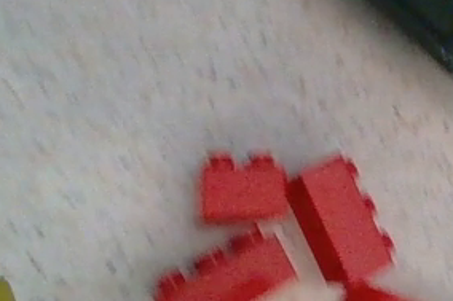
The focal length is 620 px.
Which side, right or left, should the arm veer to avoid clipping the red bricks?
Left.

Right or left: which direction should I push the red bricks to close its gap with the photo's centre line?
Left.

